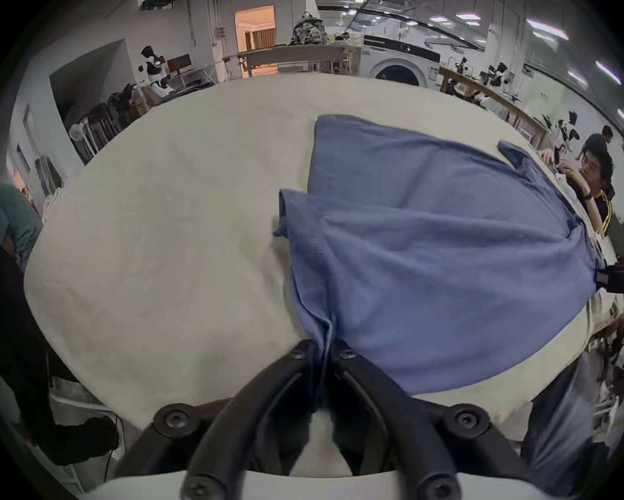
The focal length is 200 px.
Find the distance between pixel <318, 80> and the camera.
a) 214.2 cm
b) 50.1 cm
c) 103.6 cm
b
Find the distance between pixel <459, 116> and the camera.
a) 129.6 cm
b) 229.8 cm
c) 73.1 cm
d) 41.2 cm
d
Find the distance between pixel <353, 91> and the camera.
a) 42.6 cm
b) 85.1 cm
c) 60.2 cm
a
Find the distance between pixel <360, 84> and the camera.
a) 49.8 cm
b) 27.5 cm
a
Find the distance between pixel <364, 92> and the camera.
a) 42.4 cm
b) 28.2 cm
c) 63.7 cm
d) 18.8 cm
a
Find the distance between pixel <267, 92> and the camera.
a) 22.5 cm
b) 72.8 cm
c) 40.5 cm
c
